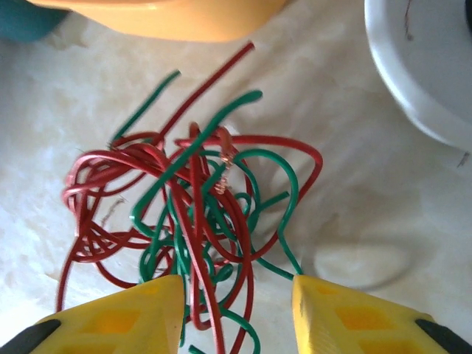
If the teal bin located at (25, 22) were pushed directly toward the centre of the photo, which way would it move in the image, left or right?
right
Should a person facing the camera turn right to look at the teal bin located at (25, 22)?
yes
